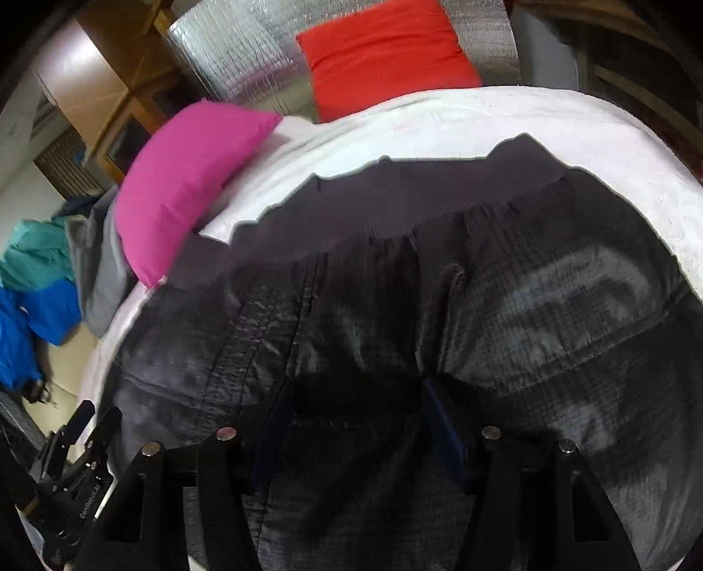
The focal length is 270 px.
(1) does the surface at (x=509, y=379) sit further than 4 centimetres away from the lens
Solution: yes
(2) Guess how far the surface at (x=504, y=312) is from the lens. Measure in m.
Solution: Close to 0.094 metres.
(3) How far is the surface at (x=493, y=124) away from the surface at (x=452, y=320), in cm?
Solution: Somewhere around 31.4 centimetres.
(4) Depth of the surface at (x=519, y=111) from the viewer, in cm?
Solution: It's 27.8 centimetres away.
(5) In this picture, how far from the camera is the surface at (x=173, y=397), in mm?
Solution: It's 136 millimetres away.
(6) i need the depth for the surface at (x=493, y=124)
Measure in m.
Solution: Estimated at 0.273 metres.
